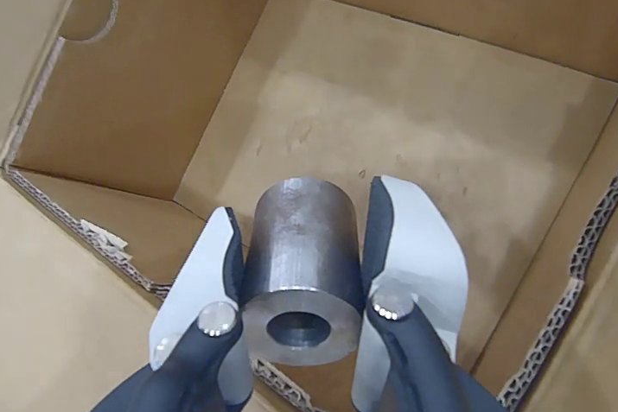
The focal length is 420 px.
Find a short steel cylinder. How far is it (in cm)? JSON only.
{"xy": [297, 273], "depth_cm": 10.7}
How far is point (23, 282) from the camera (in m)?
0.214
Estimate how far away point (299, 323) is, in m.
0.116
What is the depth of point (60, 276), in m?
0.206
